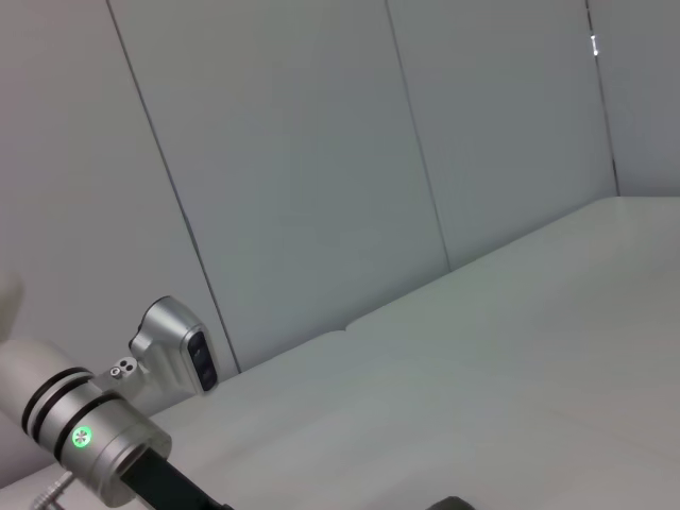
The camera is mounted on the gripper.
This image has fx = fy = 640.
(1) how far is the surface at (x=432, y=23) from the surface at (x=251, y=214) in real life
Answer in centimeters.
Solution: 41.0 centimeters
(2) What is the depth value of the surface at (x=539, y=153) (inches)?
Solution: 44.2 inches
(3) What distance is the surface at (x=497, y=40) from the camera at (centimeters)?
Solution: 105.1 centimeters
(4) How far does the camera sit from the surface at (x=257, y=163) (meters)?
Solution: 0.892 meters
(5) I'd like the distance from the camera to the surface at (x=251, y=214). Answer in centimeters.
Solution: 89.7 centimeters
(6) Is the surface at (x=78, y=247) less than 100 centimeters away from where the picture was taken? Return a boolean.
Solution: true
